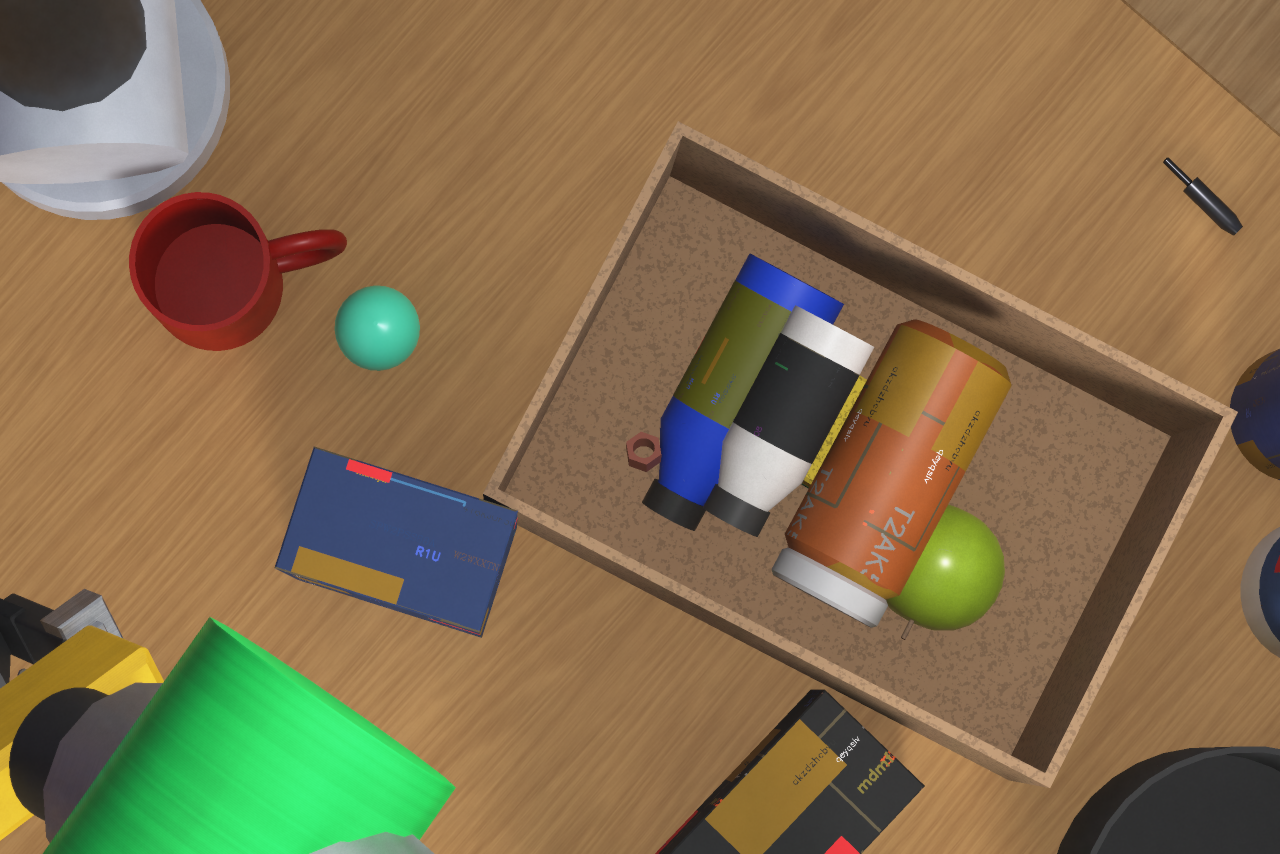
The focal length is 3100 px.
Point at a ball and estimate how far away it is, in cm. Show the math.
Position in the image: (377, 328)
Opposite edges: (335, 328), (419, 328)
Size in the image = 419 - 335 = 84 px
Physical size ≈ 4.2 cm
Depth = focal length * physical size / size in the image = 3100 * 4.2 / 84 = 155.0 cm
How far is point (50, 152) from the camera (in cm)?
143.9
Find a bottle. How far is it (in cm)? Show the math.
Position in the image: (785, 418)
Opposite edges: (729, 523), (834, 326)
Size in the image = sqrt((834 - 729)^2 + (523 - 326)^2) = 223 px
Physical size ≈ 10.6 cm
Depth = focal length * physical size / size in the image = 3100 * 10.6 / 223 = 147.4 cm
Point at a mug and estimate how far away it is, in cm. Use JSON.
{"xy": [217, 268], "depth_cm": 157.3}
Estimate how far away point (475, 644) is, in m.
1.567
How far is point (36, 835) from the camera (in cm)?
154.9
